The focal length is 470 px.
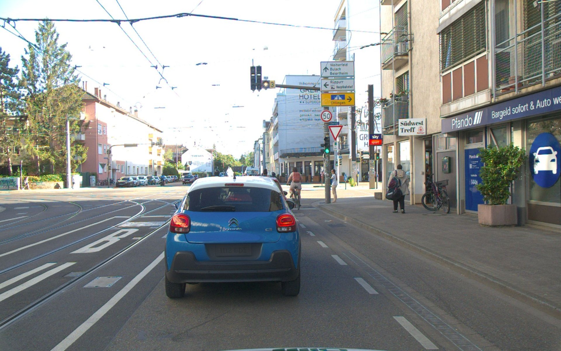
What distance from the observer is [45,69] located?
5836 cm

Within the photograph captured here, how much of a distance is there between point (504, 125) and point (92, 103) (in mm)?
65975

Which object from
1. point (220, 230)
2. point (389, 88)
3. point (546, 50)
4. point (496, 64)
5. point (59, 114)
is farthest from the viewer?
point (59, 114)

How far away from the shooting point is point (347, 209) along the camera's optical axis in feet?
60.0

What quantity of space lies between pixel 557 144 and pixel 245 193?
798cm

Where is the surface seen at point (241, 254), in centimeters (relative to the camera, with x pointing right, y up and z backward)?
(-51, -90, -550)

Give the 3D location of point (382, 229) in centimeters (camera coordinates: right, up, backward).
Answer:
(245, -136, -1187)

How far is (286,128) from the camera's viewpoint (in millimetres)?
74098

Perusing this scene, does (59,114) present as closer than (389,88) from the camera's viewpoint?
No

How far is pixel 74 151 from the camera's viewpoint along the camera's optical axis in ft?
198

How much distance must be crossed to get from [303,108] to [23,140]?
1616 inches

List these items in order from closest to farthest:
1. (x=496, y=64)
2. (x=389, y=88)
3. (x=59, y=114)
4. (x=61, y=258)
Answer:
(x=61, y=258), (x=496, y=64), (x=389, y=88), (x=59, y=114)

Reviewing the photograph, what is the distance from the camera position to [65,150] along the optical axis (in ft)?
192

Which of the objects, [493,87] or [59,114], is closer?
[493,87]

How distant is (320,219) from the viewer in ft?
53.5

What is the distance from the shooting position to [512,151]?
1127 centimetres

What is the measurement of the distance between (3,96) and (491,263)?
202 ft

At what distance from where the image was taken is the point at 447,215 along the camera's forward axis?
569 inches

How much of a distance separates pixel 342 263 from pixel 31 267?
5.31 meters

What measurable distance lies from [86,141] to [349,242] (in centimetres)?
6537

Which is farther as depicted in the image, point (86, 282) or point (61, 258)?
point (61, 258)

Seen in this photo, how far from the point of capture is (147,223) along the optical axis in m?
14.9

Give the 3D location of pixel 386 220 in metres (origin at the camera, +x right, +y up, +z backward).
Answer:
(3.01, -1.34, -14.06)
